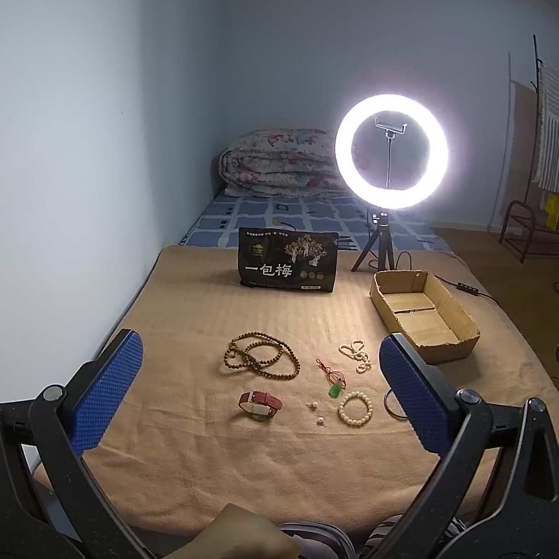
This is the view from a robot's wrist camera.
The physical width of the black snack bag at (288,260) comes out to 14.2 cm.
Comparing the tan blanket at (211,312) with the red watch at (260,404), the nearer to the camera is the red watch.
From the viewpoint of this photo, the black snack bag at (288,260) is 66.9 cm away.
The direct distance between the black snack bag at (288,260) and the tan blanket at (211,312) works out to 21.4 cm.
